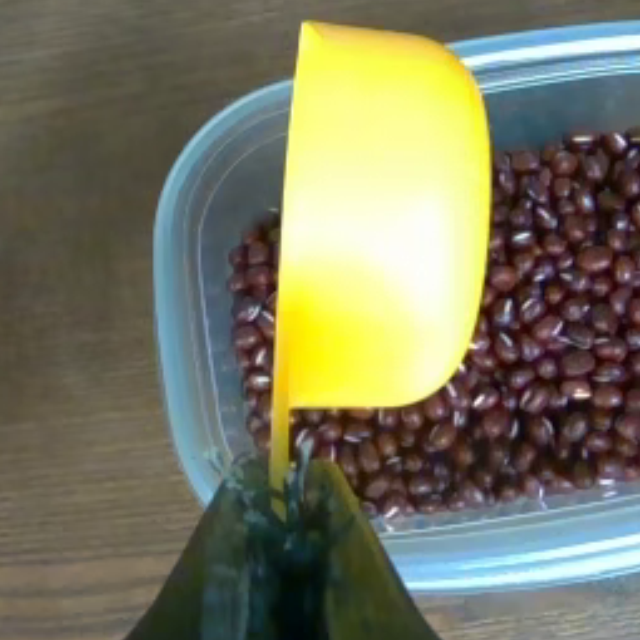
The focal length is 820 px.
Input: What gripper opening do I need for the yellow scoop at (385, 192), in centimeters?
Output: About 2.8 centimeters across.
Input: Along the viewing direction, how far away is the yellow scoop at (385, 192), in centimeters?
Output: That's 10.8 centimeters.
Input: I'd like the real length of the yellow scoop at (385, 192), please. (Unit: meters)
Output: 0.054 meters end to end.
